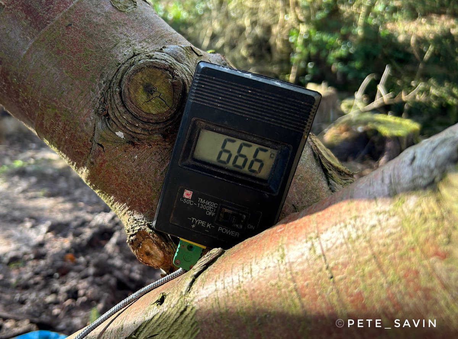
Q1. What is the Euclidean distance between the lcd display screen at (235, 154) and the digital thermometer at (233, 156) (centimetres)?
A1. Best guess: 0.2 centimetres.

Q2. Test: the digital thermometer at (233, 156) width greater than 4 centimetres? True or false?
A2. true

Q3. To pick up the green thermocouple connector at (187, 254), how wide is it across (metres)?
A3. Close to 0.015 metres.

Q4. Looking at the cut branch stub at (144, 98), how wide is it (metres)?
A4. Probably around 0.046 metres.

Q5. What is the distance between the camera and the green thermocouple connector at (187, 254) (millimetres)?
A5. Roughly 387 millimetres from the viewpoint.

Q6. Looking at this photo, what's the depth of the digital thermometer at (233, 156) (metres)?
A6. It's 0.372 metres away.

